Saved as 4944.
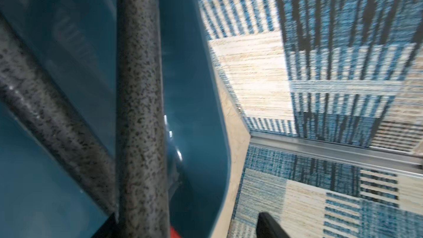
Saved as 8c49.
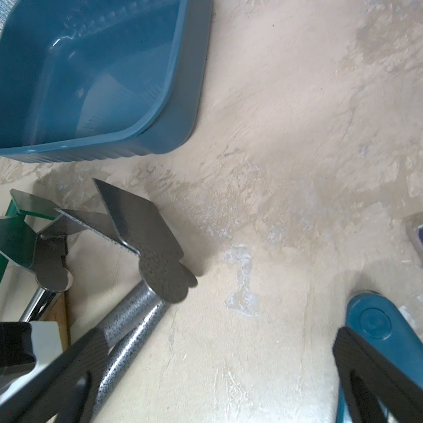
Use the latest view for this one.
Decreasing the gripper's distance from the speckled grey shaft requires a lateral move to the left.
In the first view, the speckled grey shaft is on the left.
